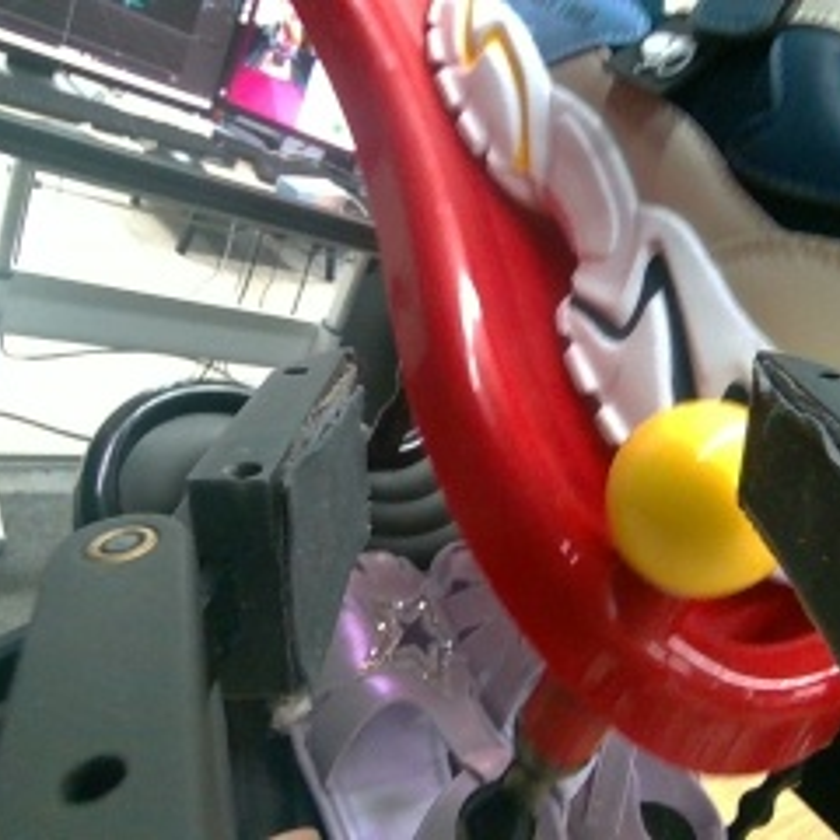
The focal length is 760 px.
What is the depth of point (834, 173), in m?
0.139
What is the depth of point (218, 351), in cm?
184.7
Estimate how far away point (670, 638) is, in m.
0.131
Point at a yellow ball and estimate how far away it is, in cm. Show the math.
Pixel: (684, 502)
Endpoints: (667, 412), (702, 598)
Size in the image = √((702 − 667)² + (598 − 412)²) = 189 px
Real size ≈ 3.0 cm
Distance = focal length × real size ÷ size in the image = 760 × 3.0 ÷ 189 = 12.1 cm
